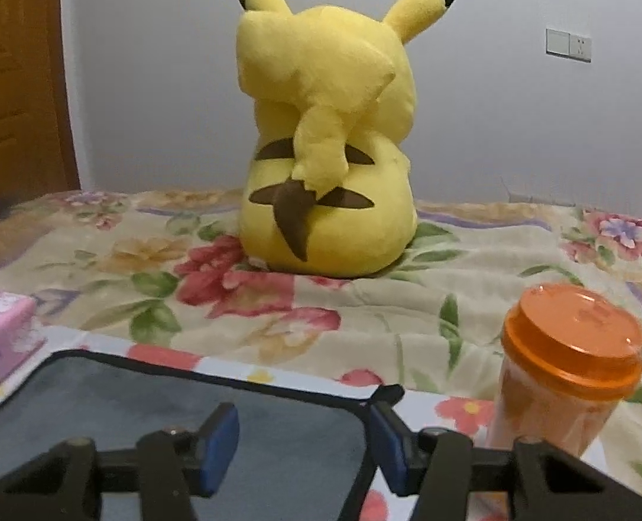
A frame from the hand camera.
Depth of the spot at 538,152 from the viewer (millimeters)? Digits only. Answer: 1335
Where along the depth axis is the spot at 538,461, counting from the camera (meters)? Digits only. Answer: 0.074
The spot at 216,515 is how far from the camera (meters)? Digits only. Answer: 0.208
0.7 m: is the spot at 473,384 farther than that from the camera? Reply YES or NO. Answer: NO
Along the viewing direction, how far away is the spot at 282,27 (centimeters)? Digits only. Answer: 44.8
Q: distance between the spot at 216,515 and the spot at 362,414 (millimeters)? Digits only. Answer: 128
